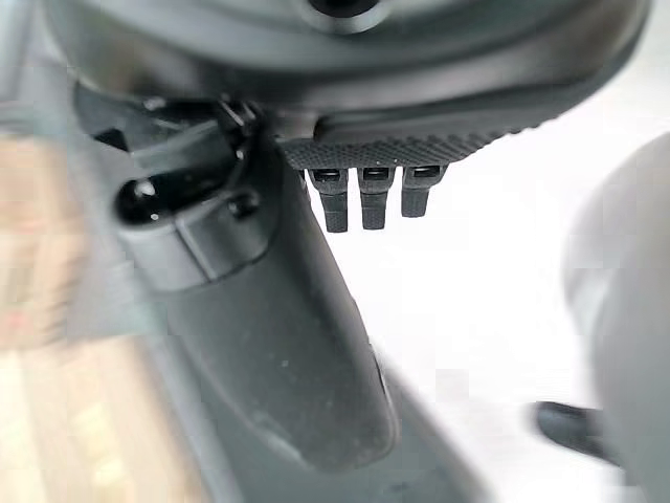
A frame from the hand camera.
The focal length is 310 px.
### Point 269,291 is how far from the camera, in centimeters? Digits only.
6.4

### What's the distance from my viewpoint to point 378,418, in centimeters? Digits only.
9.1

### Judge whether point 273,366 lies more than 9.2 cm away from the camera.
No.

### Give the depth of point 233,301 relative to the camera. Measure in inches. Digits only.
2.5

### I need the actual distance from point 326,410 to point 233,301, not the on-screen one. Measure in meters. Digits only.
0.039

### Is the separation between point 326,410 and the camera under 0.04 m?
No.

